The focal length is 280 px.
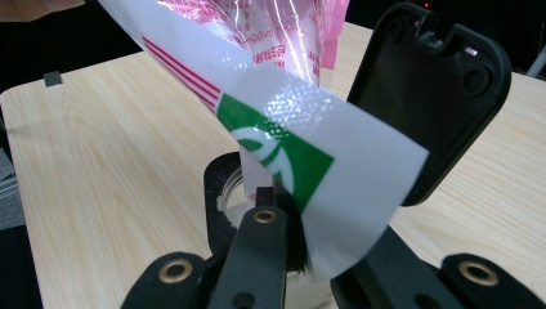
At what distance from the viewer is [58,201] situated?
0.814 feet

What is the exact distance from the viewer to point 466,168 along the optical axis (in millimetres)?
271

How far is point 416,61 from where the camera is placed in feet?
0.377

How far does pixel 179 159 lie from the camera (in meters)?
0.287

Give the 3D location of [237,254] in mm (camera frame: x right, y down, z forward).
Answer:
(-8, 23, 63)

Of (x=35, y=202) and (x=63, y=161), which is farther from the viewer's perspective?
(x=63, y=161)

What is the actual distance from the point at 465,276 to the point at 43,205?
30.7cm

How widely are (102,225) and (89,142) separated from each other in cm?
12.5

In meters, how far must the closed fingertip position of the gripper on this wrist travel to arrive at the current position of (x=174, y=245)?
0.147

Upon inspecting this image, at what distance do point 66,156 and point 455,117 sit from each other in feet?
1.121

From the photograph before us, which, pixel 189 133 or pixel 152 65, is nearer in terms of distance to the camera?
pixel 189 133

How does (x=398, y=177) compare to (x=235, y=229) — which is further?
(x=235, y=229)

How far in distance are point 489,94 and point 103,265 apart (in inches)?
9.67

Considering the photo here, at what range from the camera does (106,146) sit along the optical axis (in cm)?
30.4

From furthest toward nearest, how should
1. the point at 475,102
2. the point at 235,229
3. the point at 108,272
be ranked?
the point at 108,272
the point at 235,229
the point at 475,102

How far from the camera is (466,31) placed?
0.091 meters

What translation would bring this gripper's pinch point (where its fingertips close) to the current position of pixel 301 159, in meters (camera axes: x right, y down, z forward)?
(-0.002, -0.005, -0.050)

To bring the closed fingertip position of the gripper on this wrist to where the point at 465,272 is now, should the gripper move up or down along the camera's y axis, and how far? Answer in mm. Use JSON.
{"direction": "down", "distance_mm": 18}

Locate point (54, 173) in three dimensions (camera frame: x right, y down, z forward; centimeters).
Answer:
(-21.5, 1.9, 27.4)

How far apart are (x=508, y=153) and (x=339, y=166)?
32.1 centimetres

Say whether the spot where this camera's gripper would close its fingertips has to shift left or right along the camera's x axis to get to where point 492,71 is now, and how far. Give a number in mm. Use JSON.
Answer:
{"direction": "right", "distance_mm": 59}

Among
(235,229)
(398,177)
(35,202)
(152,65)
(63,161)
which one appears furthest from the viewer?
(152,65)

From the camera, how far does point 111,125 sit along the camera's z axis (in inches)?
13.04

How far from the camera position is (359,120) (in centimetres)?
5.5

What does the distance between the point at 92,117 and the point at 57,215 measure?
0.150 metres

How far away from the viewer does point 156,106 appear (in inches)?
14.22

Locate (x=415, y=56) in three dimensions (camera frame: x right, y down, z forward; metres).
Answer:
(0.059, -0.041, 0.115)
